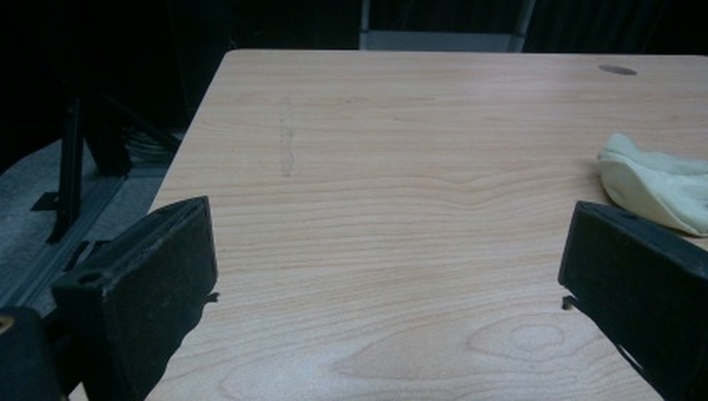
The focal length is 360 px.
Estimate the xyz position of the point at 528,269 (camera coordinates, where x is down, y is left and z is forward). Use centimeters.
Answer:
(3.6, -9.1, 18.8)

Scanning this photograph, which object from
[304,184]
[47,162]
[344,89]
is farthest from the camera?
[47,162]

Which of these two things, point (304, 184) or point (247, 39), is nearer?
point (304, 184)

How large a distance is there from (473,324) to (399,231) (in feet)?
0.22

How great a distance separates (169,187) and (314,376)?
161 millimetres

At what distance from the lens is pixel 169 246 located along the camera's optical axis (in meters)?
0.07

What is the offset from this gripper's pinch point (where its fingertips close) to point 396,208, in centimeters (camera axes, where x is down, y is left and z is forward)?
(-0.3, -1.7, 11.4)

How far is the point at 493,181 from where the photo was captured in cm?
25.8

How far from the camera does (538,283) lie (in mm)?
181

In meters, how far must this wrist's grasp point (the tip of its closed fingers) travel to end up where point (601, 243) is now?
0.06

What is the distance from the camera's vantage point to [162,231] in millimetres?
69

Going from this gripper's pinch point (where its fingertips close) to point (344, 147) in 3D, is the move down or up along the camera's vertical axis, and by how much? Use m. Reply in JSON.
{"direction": "up", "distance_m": 0.050}

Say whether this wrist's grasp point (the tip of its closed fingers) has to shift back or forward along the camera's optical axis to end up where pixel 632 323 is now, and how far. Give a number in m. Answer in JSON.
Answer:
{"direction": "back", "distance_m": 0.042}

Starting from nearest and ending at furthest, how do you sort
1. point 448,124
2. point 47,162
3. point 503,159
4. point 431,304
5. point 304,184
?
point 431,304, point 304,184, point 503,159, point 448,124, point 47,162

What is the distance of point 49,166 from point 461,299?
1.38m

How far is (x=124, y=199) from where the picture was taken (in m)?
1.01

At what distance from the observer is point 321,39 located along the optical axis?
1.35 meters

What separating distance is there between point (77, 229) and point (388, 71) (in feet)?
2.90

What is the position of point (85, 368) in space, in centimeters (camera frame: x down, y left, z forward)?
(2.6, 4.2, 5.7)

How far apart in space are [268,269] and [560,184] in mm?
210

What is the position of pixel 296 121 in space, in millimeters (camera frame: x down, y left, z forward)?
(-72, 52, 326)

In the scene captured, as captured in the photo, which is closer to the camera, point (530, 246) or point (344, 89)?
point (530, 246)

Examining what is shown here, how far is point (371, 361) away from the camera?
0.472 ft

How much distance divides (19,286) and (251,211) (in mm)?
854

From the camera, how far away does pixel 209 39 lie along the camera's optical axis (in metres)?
1.28

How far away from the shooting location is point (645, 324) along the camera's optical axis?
0.225 ft

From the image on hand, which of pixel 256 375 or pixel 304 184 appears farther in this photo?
pixel 304 184
